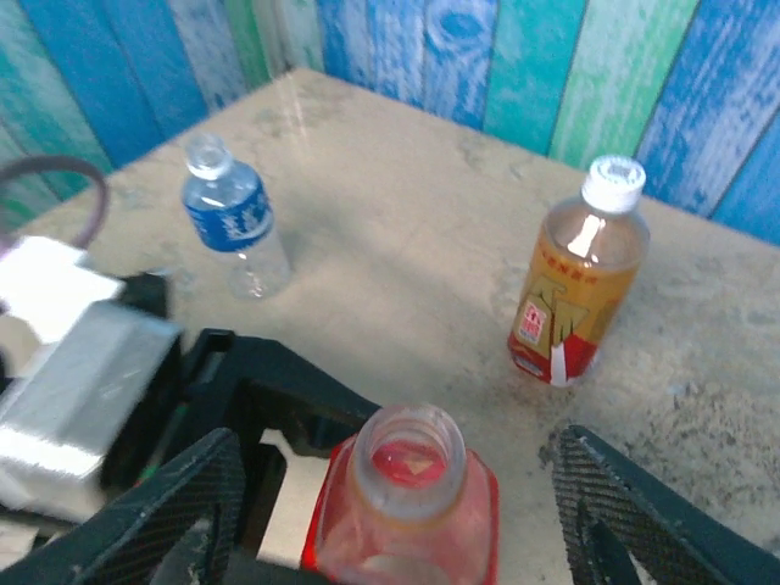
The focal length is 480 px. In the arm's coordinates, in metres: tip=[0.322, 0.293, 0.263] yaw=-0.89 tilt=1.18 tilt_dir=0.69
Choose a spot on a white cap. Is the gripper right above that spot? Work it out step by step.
White cap: at (613, 180)
Going straight down, the gripper lands at: (403, 503)
Offset right in the image ≈ 0.115 m
Offset up in the image ≈ 0.173 m
Image right, in the arm's axes = (cos(yaw), sin(yaw)) = (cos(-0.89), sin(-0.89)) = (0.629, -0.777)
Image up, in the arm's axes = (-sin(yaw), cos(yaw)) = (0.777, 0.629)
Move = offset right × image right + offset up × image up = 0.115 × (0.629, -0.777) + 0.173 × (0.777, 0.629) = (0.207, 0.019) m
New position = tip + move = (0.322, 0.293) + (0.207, 0.019) = (0.529, 0.312) m
Length of the move = √(0.207² + 0.019²) = 0.208 m
Lined up (within 0.02 m)? 0.208 ≥ 0.02, so no
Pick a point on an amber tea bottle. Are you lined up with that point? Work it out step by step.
Amber tea bottle: at (574, 285)
Going straight down, the gripper lands at: (403, 503)
Offset right in the image ≈ 0.105 m
Offset up in the image ≈ 0.155 m
Image right, in the arm's axes = (cos(yaw), sin(yaw)) = (cos(-0.89), sin(-0.89)) = (0.629, -0.777)
Image up, in the arm's axes = (-sin(yaw), cos(yaw)) = (0.777, 0.629)
Move = offset right × image right + offset up × image up = 0.105 × (0.629, -0.777) + 0.155 × (0.777, 0.629) = (0.186, 0.016) m
New position = tip + move = (0.322, 0.293) + (0.186, 0.016) = (0.508, 0.309) m
Length of the move = √(0.186² + 0.016²) = 0.187 m
Lined up (within 0.02 m)? 0.187 ≥ 0.02, so no
